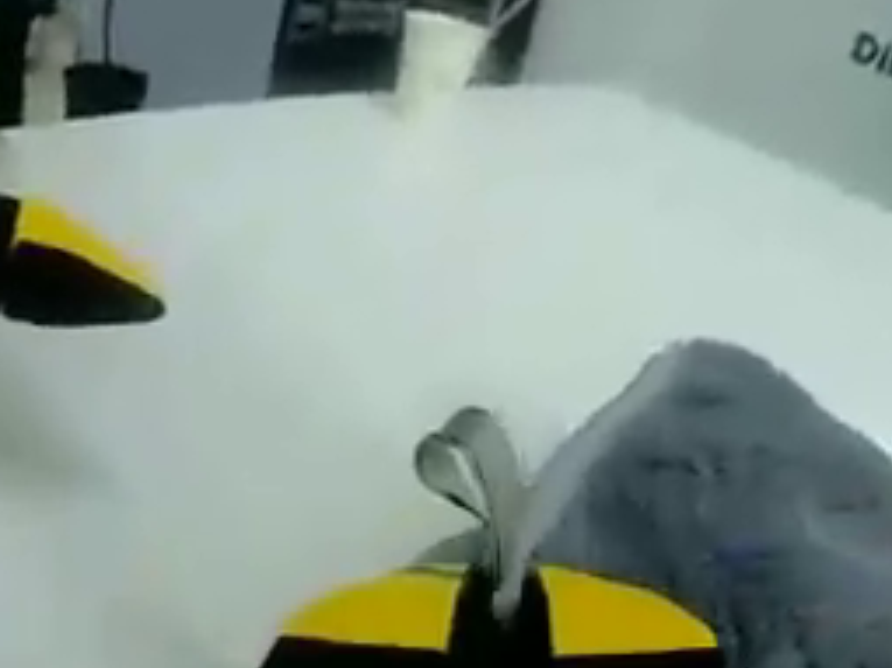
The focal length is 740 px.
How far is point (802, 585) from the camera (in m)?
0.157
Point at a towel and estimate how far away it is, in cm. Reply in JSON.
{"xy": [802, 550], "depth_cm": 16.9}
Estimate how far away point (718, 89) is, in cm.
258.9
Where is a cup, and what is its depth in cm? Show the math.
Position in the image: (439, 54)
Edges: (435, 104), (449, 14)
Apparent span = √((449 − 435)² + (104 − 14)²) = 91 px
Actual span ≈ 7.8 cm
Depth = focal length × actual span / apparent span = 740 × 7.8 / 91 = 63.4 cm
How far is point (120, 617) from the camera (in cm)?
16.1
